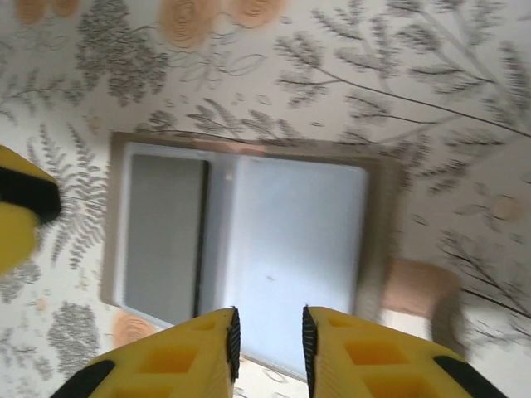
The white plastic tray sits 16.2 cm from the camera.
